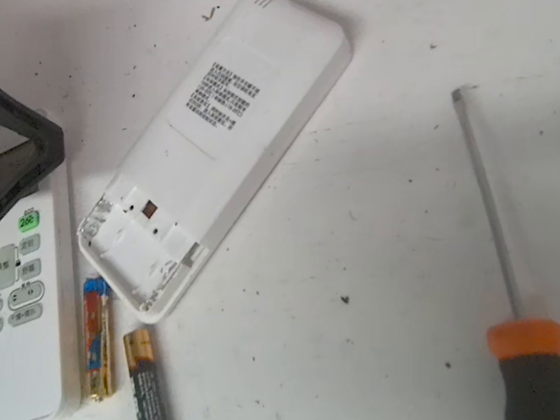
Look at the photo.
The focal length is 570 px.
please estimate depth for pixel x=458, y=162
200 mm
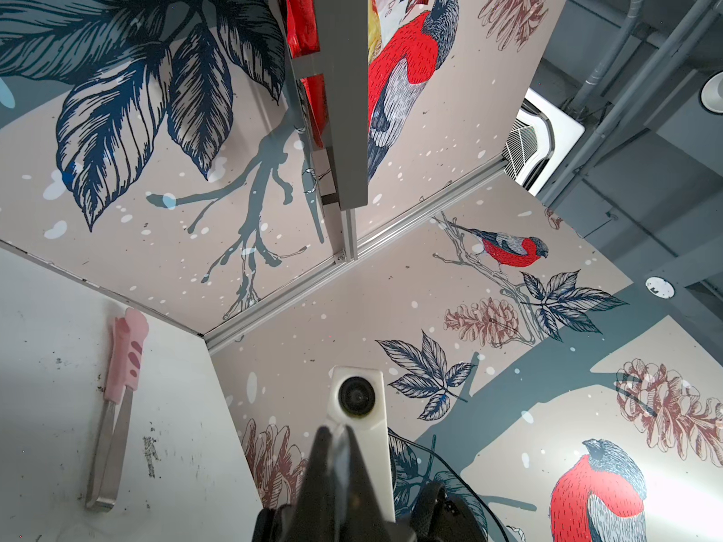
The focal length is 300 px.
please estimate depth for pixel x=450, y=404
696 mm
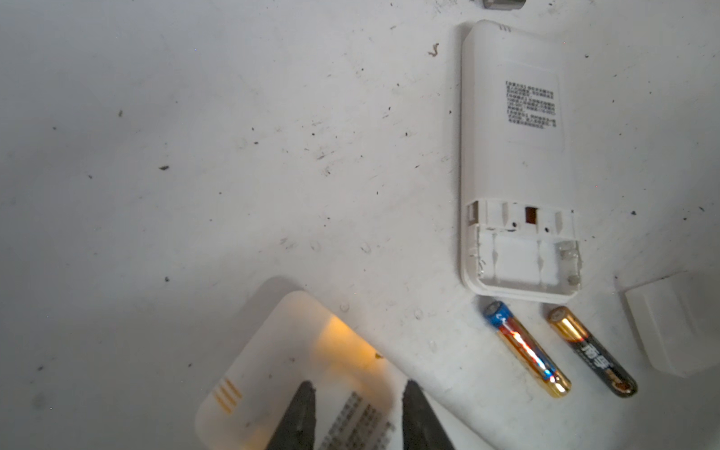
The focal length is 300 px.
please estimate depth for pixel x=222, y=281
114 mm
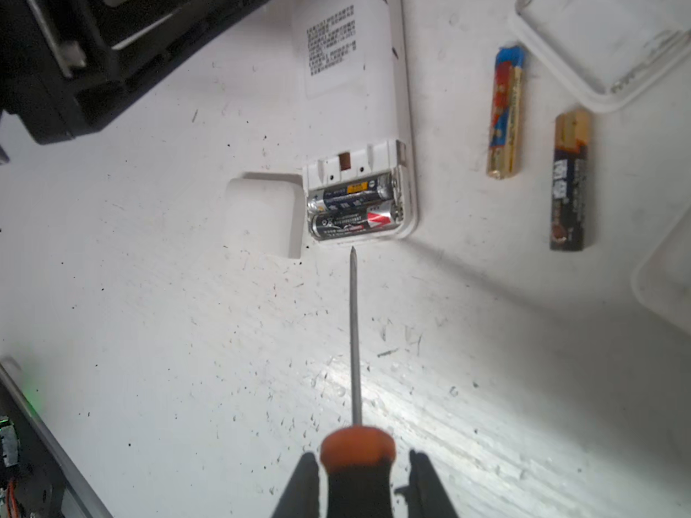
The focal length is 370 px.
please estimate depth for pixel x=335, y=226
164 mm
